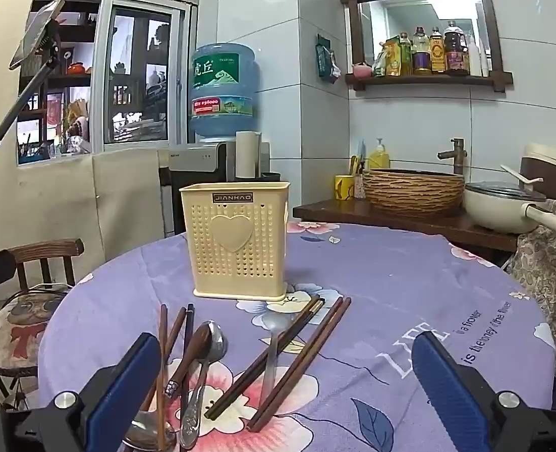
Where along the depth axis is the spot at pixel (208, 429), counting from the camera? 19.7 cm
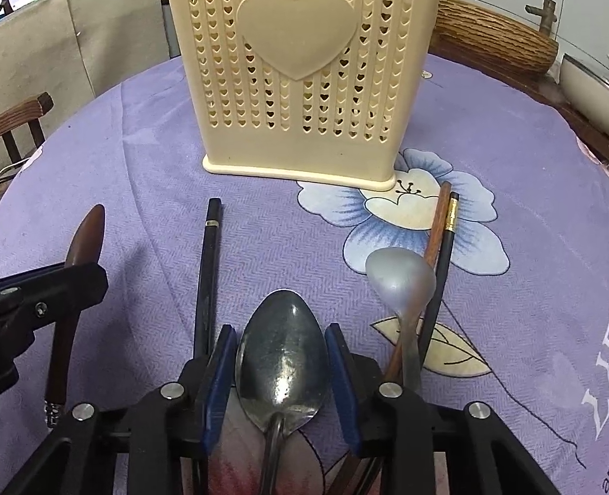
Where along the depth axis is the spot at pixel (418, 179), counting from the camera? 20.5 cm
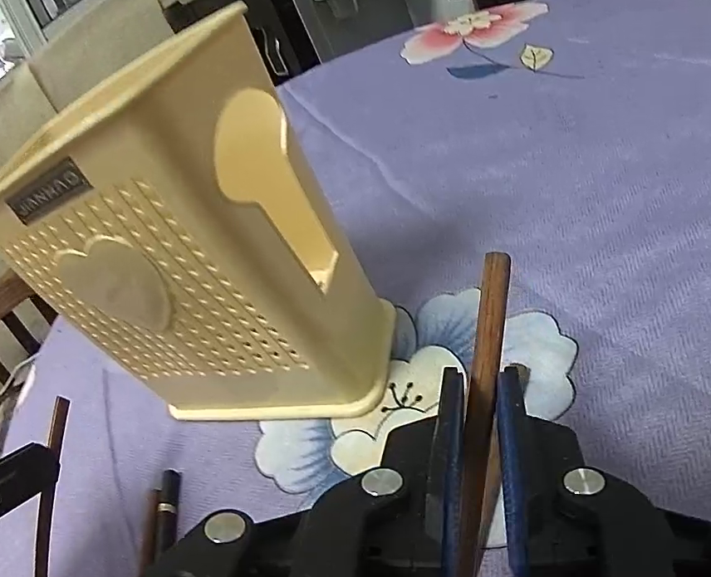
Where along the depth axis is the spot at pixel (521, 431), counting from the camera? 9.0 cm
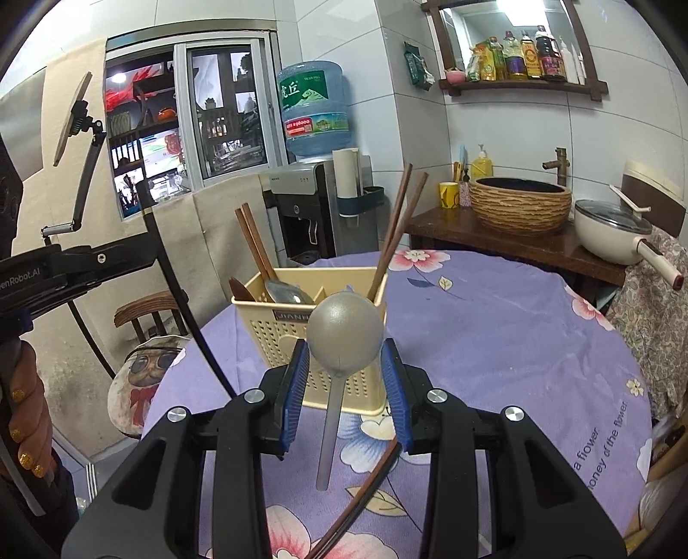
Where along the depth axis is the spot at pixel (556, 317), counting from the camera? 33.3 cm
